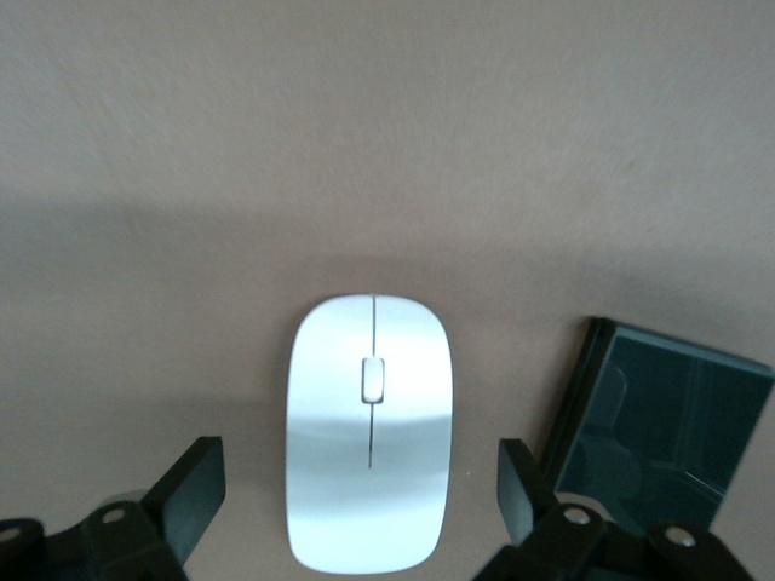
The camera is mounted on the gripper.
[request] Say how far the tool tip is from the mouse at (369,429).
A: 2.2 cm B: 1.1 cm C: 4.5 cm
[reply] A
